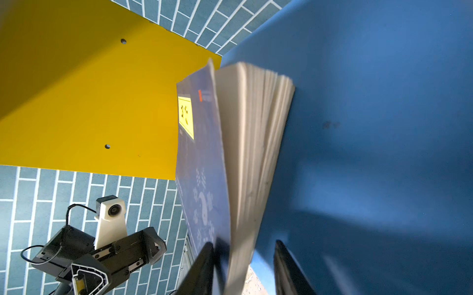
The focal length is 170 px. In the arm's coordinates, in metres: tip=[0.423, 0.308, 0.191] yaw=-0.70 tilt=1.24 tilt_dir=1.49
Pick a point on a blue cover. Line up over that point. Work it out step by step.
Blue cover: pixel (368, 212)
Where the gripper would land: (238, 249)
Offset right in the image ≈ 0.057 m
Offset up in the image ≈ 0.015 m
Image right, in the arm's axes = (cos(yaw), sin(yaw)) = (cos(-0.70), sin(-0.70)) = (0.765, -0.644)
Image up, in the arm's axes = (-sin(yaw), cos(yaw)) = (0.644, 0.765)
Move = offset right × image right + offset up × image up = 0.057 × (0.765, -0.644) + 0.015 × (0.644, 0.765) = (0.053, -0.025) m
Target = tip + move = (0.423, 0.308) + (0.053, -0.025) = (0.476, 0.283) m
Length of the move = √(0.053² + (-0.025)²) = 0.059 m
Lined up already (within 0.02 m)? 0.059 ≥ 0.02, so no
